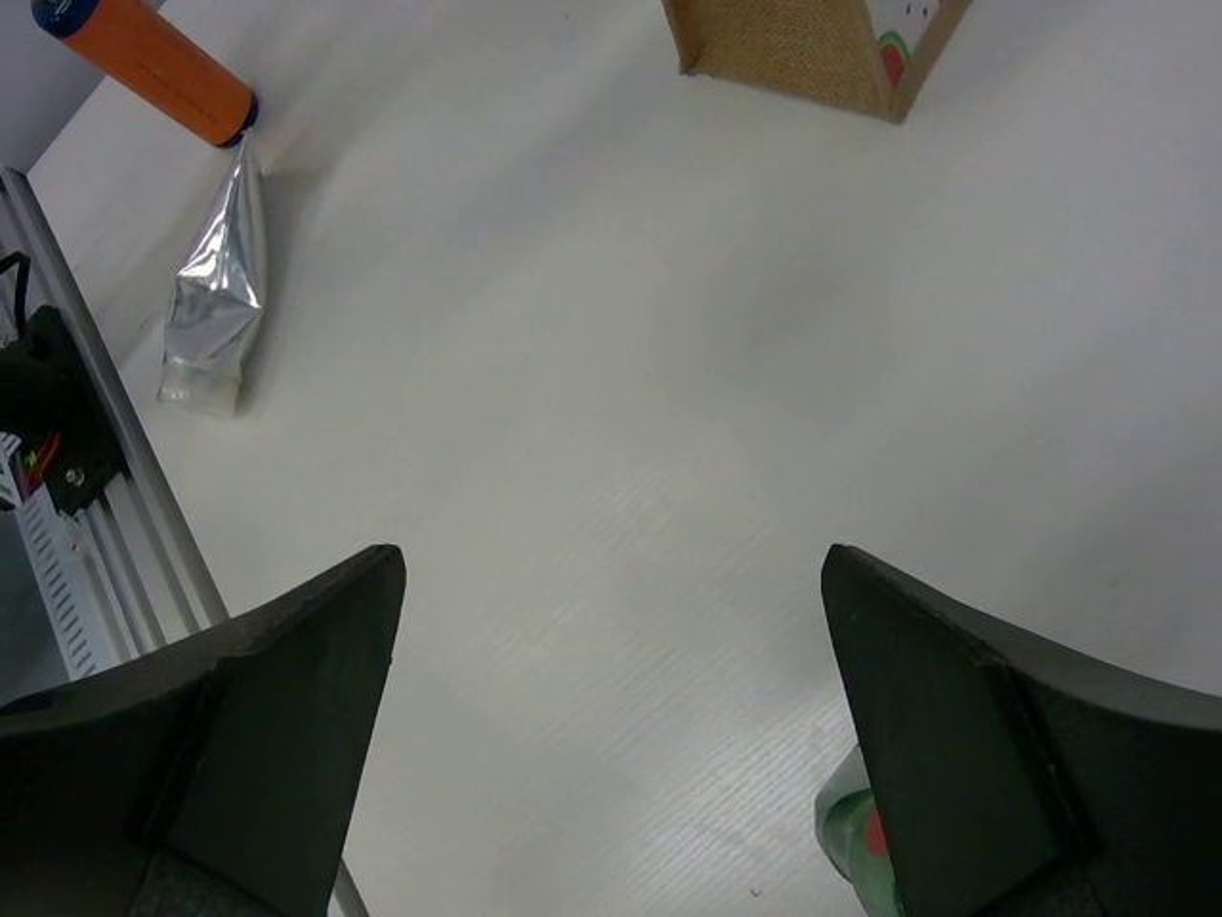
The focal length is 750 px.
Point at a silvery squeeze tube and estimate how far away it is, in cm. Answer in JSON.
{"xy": [218, 300], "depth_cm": 50.6}
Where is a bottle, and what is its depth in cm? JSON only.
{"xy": [121, 37], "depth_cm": 50.3}
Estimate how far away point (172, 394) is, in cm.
48.8
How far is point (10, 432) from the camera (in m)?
0.57
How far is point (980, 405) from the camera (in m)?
0.33
